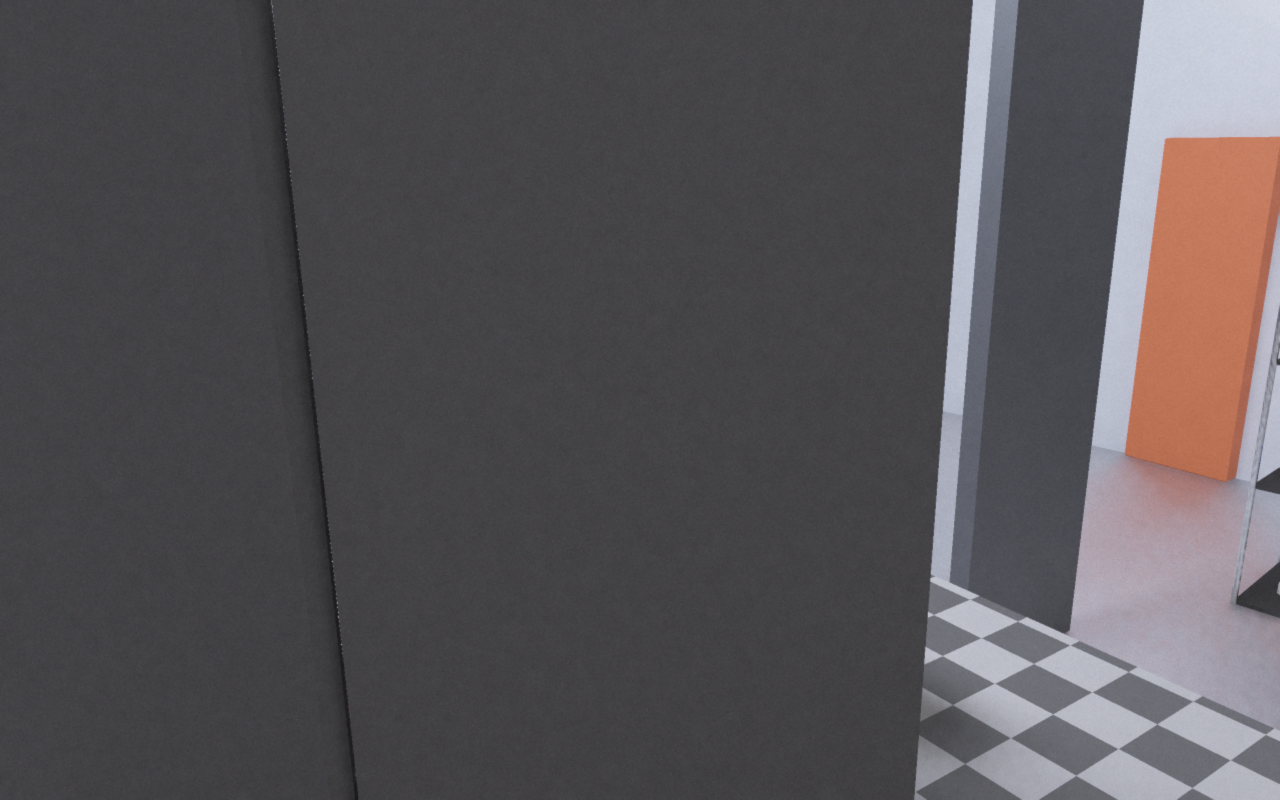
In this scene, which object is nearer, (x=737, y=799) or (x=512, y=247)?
(x=512, y=247)

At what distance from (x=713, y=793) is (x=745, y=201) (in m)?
0.256

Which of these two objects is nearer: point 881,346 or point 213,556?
point 213,556

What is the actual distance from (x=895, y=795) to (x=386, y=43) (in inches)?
15.65

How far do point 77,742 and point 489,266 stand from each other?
269 millimetres

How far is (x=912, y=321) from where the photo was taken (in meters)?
0.393

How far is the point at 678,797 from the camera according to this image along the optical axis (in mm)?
413

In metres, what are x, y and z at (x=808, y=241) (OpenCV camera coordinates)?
(0.065, -0.061, 0.367)

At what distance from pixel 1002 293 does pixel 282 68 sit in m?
1.594

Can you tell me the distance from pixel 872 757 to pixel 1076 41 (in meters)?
1.589

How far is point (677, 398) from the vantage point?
1.197ft

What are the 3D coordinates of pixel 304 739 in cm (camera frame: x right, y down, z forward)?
(-12.3, 12.5, 34.8)

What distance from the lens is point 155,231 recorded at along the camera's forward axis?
31.0 cm

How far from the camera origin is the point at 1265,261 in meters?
2.788

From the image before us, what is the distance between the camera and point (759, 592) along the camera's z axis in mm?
400

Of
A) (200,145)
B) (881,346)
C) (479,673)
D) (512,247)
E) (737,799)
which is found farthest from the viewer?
(737,799)

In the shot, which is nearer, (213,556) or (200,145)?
(200,145)

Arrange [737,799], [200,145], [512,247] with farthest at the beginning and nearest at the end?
[737,799], [512,247], [200,145]

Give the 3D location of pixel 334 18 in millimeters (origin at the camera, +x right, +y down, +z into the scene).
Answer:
(-94, -118, 293)

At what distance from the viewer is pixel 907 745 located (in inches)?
17.77

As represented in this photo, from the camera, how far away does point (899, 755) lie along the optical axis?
0.451 meters

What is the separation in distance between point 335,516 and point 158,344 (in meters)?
0.083

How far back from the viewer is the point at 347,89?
0.299 metres
